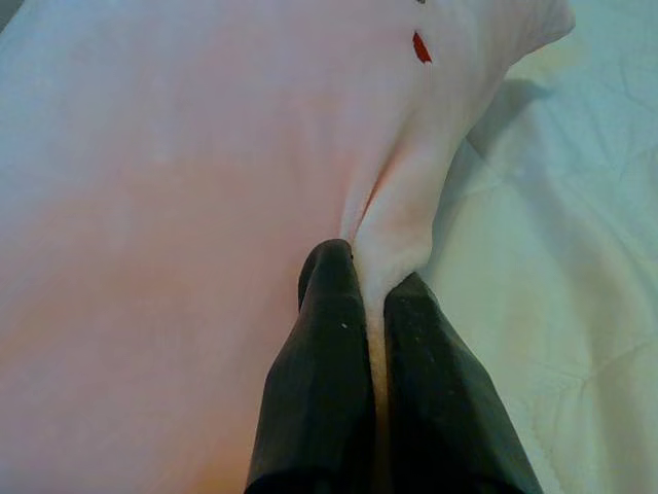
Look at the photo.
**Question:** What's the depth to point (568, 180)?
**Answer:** 24.1 centimetres

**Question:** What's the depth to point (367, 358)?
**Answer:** 6.2 centimetres

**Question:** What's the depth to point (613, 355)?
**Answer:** 17.7 centimetres

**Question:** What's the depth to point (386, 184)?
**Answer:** 10.8 centimetres

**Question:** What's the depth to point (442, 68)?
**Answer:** 13.4 centimetres

